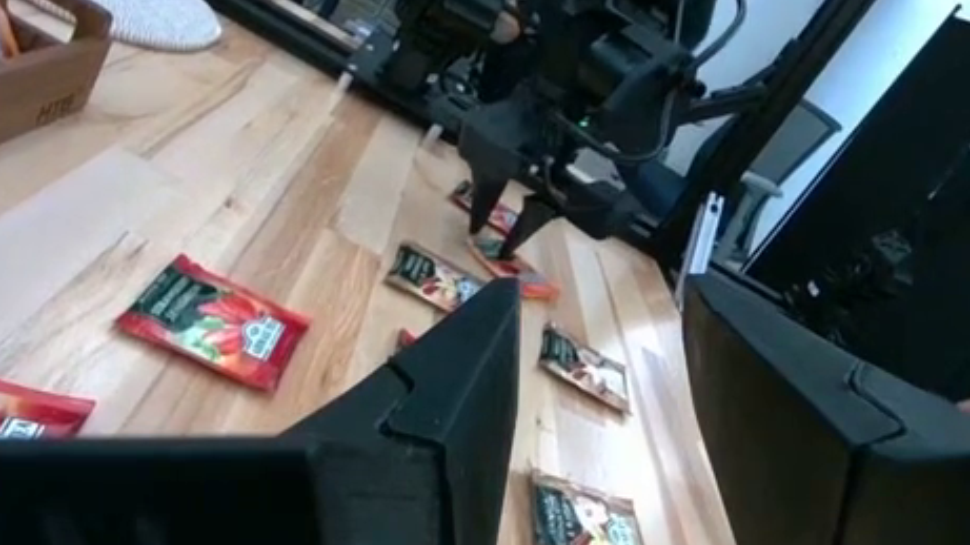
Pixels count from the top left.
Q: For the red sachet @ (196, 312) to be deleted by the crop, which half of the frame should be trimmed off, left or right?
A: Left.
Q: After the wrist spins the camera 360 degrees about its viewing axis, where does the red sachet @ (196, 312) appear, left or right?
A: Left.
